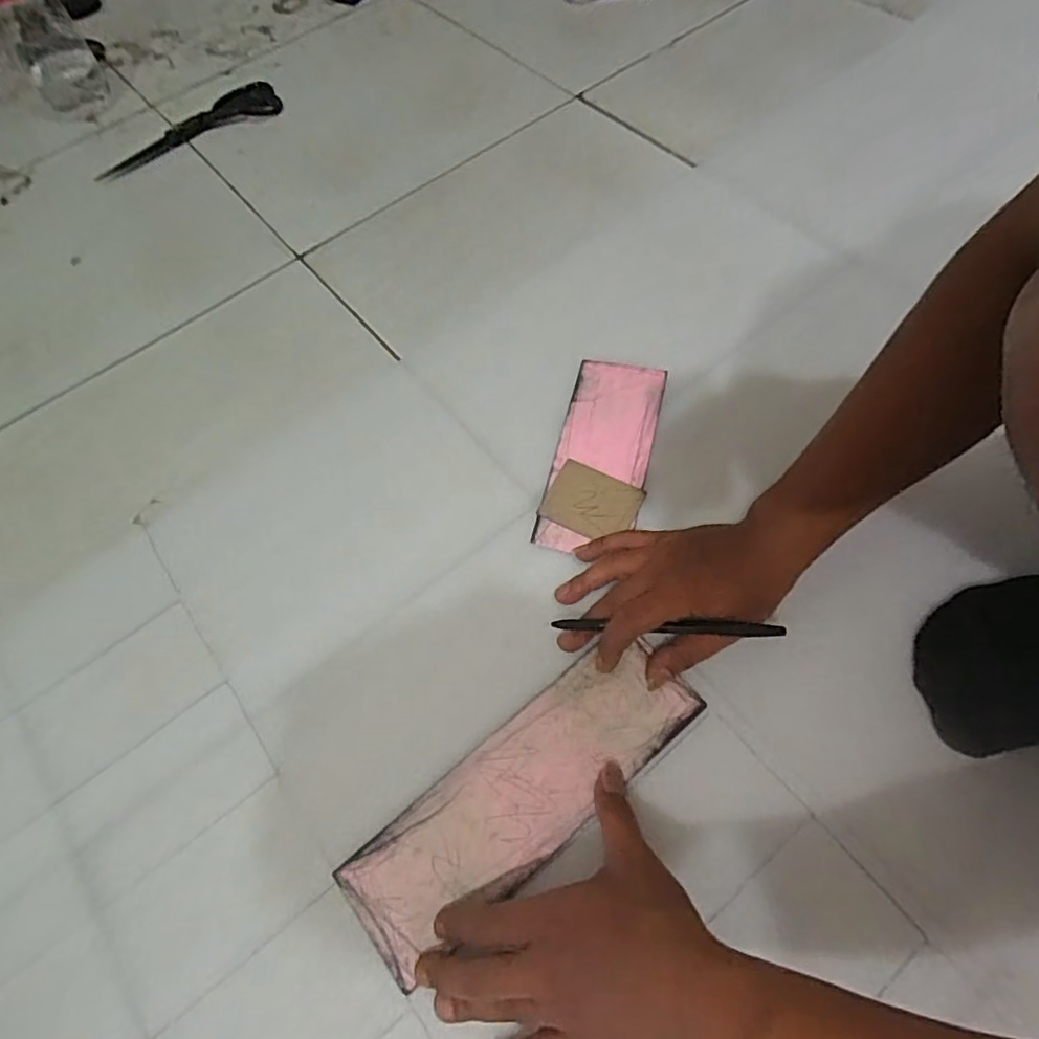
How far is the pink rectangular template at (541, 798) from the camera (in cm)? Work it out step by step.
Opposite edges: (381, 959), (680, 680)
Real size across the line of sight ≈ 26.8 cm
Apparent size = √((680 − 381)² + (959 − 680)²) = 409 px
Focal length ≈ 600 px
Depth = focal length × real size ÷ apparent size = 600 × 26.8 ÷ 409 = 39.3 cm
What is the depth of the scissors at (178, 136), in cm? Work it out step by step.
Opposite edges: (97, 177), (282, 105)
Real size across the line of sight ≈ 24.6 cm
Apparent size = √((282 − 97)² + (177 − 105)²) = 199 px
Depth = focal length × real size ÷ apparent size = 600 × 24.6 ÷ 199 = 74.2 cm
